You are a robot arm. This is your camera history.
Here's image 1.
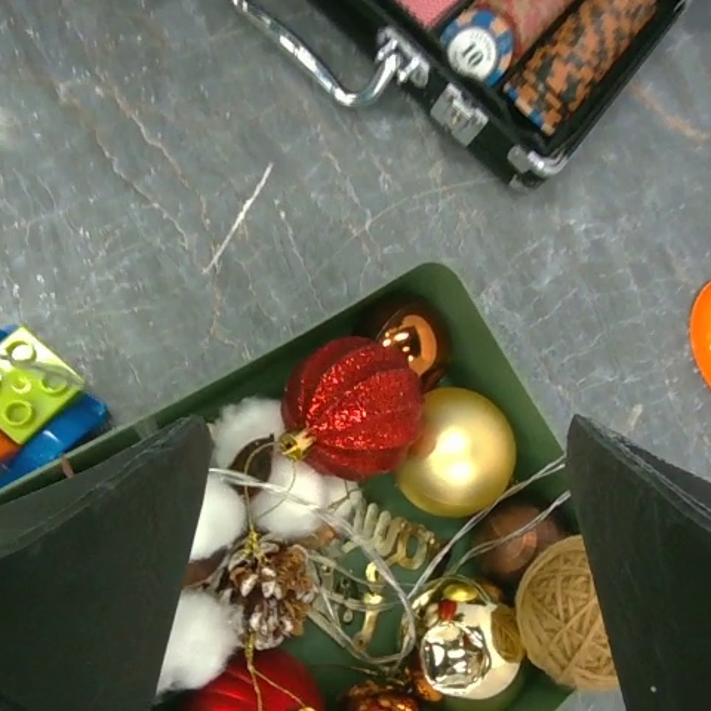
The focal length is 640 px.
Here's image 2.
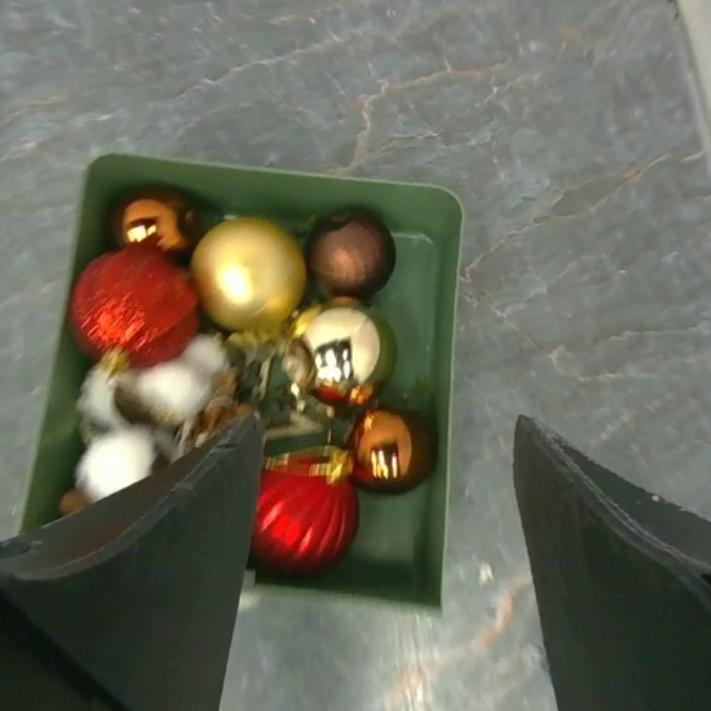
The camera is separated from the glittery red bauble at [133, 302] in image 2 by 28.2 centimetres.
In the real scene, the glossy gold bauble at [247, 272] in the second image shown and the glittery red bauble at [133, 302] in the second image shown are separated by 5.4 centimetres, point to point.
